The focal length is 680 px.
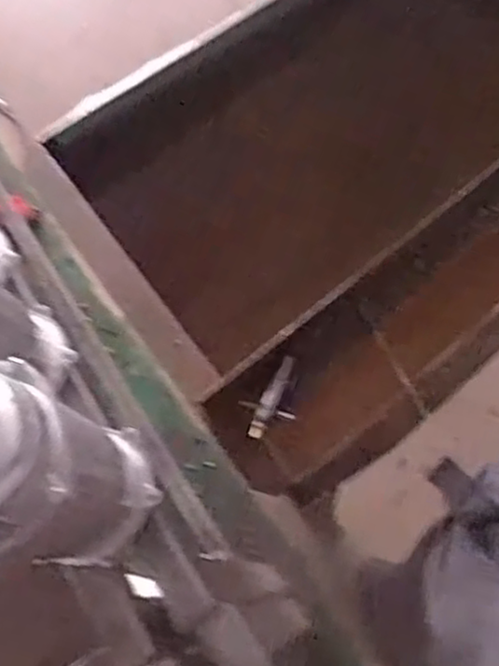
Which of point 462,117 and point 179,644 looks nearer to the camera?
point 179,644

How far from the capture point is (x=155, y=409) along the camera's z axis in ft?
5.162

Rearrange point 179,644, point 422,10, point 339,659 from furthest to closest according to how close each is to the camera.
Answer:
point 339,659 > point 422,10 > point 179,644

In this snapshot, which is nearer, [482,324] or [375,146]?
[482,324]

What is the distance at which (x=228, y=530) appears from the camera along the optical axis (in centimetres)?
135.0

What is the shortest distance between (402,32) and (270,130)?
270 mm

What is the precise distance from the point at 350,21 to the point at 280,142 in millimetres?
238

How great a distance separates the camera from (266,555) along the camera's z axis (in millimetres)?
1343

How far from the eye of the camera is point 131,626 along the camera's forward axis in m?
0.707

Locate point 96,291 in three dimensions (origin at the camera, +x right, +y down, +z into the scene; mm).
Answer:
(-363, -106, 1701)

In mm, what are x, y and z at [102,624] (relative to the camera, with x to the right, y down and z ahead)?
(-134, 268, 712)

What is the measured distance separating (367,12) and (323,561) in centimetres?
98.8

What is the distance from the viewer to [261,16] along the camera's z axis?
97.6 cm

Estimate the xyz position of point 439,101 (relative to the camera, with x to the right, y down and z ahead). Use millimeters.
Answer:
(313, -380, 1061)

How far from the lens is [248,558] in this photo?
52.67 inches

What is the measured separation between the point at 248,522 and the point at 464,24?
3.166 feet

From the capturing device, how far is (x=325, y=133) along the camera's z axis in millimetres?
1130

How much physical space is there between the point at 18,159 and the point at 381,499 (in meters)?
1.276

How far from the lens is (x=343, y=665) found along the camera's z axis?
1.285 m

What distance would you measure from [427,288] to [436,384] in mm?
115

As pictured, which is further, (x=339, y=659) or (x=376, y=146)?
(x=339, y=659)

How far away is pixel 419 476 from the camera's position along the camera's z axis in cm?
140.5

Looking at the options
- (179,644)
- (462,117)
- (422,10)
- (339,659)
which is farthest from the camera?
(339,659)
